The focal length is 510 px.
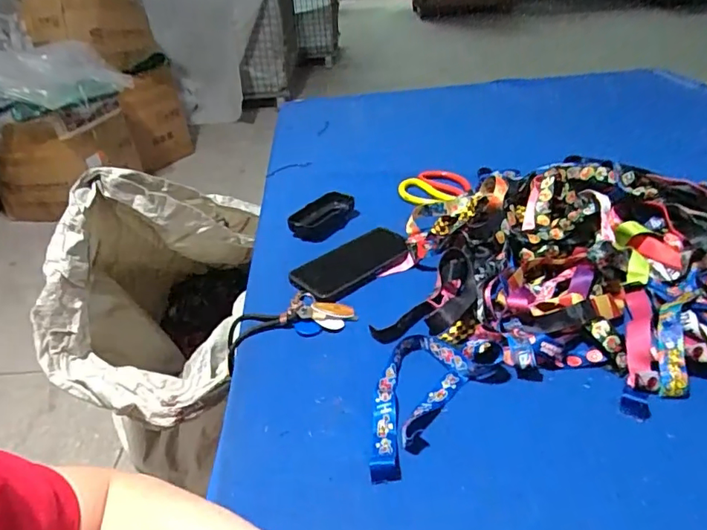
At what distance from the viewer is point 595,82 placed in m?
1.305

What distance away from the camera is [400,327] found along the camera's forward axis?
1.736ft

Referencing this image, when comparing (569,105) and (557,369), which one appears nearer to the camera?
(557,369)

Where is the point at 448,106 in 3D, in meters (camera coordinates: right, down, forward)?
(0.259, -0.431, 1.382)

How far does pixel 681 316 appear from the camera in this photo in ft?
1.563

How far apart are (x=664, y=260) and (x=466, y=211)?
0.793 feet

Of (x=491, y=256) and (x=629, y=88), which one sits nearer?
(x=491, y=256)

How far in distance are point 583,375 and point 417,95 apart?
1.063 m

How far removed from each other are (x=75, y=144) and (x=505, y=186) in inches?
85.99

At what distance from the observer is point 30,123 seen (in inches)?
80.55

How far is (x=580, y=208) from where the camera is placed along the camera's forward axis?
58.4 cm

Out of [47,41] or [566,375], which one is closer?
[566,375]

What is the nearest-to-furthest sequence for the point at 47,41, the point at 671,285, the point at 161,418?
the point at 671,285 → the point at 161,418 → the point at 47,41

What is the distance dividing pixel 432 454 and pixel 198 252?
78.3 cm

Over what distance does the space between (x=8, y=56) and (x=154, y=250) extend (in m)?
1.793

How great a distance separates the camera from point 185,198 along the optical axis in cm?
95.6

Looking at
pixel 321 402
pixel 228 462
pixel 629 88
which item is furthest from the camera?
pixel 629 88

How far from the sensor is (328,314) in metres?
0.567

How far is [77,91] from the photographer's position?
201.9 cm

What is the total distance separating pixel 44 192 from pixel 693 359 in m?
2.566

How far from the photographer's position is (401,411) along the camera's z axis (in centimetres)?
45.2

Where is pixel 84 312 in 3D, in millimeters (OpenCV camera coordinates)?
(-463, 82, 872)

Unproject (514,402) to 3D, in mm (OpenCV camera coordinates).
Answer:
(146, 125, 462)
